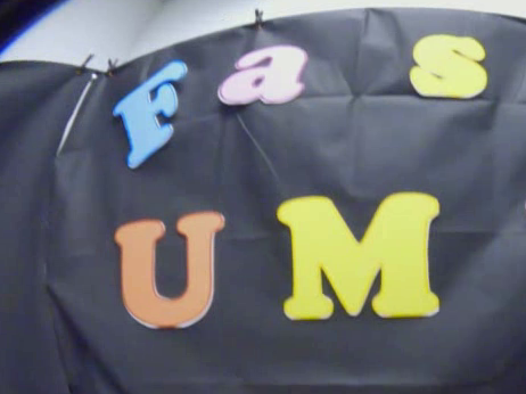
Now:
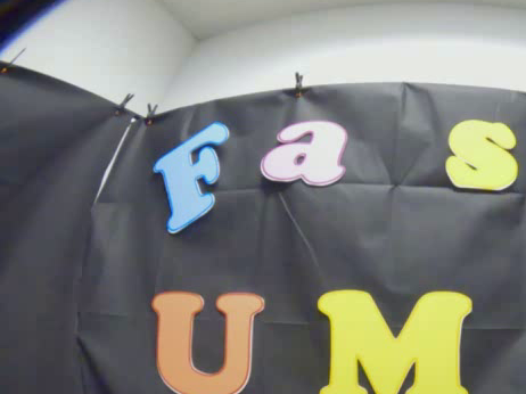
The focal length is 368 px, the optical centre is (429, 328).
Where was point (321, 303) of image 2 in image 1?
[281, 212]
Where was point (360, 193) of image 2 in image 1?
[320, 105]
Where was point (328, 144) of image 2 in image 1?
[287, 65]
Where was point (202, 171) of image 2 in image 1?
[160, 106]
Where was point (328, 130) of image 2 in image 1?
[287, 53]
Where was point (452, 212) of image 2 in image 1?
[417, 118]
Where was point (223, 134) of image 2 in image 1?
[181, 71]
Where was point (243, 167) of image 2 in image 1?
[201, 97]
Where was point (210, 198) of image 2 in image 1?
[168, 129]
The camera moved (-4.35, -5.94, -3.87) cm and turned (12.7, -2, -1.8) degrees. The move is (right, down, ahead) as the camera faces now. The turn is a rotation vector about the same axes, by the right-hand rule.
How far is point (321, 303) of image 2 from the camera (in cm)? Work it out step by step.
Match in image 1: (281, 212)
Lens distortion: too large to triangulate
Estimated depth ≈ 81.5 cm
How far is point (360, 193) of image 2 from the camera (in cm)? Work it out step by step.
Match in image 1: (320, 105)
Lens distortion: too large to triangulate
Estimated depth ≈ 83.8 cm
